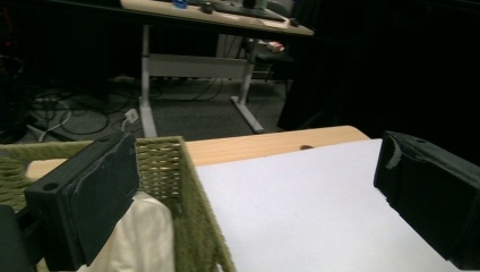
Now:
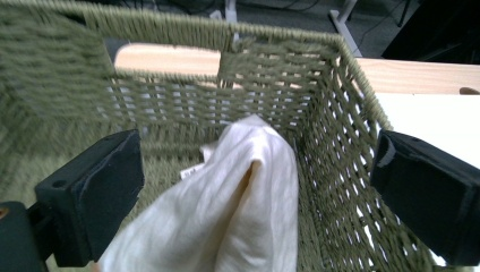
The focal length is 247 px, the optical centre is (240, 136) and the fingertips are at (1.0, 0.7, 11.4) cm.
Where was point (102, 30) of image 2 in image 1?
[21, 157]
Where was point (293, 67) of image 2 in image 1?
[158, 157]
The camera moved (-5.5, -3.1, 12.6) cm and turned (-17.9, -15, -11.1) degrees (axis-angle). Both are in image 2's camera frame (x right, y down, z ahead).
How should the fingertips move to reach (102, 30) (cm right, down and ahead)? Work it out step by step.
In image 1: (21, 157)
Lens distortion: small
Corrected for the turn = (21, 157) rotated by (17.9, 15, 11.1) degrees = (117, 50)
Shift in y = 50 - 30 = 20 px
Pixels from centre = 50 - 136 = -86 px
Depth = (focal length × move down - pixels from centre × move ahead) / shift = (247 × (-3.1) - (-86) × 12.6) / 20 = (-765.7 - (-1083.6)) / 20 = 317.9 / 20 = 15.9 cm
Right of the camera = (x - centre x) × depth / focal length = (102 - 240) × 15.9 / 247 = -8.9 cm
Down from the camera = (y - centre y) × depth / focal length = (30 - 136) × 15.9 / 247 = -6.8 cm
Offset = (right, down, depth) - fingertips = (-8.9, -6.8, 15.9) - (1.0, 0.7, 11.4) = (-9.9, -7.5, 4.5) cm
Would the fingertips close on that exact spot? no
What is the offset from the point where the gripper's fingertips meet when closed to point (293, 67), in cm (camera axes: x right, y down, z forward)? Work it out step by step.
In image 1: (158, 157)
Lens distortion: small
Corrected for the turn = (158, 157) rotated by (17.9, 15, 11.1) degrees = (229, 70)
Shift in x = 229 - 293 = -64 px
Pixels from centre = 229 - 240 = -11 px
Depth = (focal length × move right - pixels from centre × move ahead) / shift = (247 × (-5.5) - (-11) × 12.6) / (-64) = (-1358.5 - (-138.6)) / (-64) = -1219.9 / (-64) = 19.1 cm
Right of the camera = (x - centre x) × depth / focal length = (293 - 240) × 19.1 / 247 = 4.1 cm
Down from the camera = (y - centre y) × depth / focal length = (67 - 136) × 19.1 / 247 = -5.3 cm
Offset = (right, down, depth) - fingertips = (4.1, -5.3, 19.1) - (1.0, 0.7, 11.4) = (3.1, -6.0, 7.7) cm
Would the fingertips close on that exact spot? no
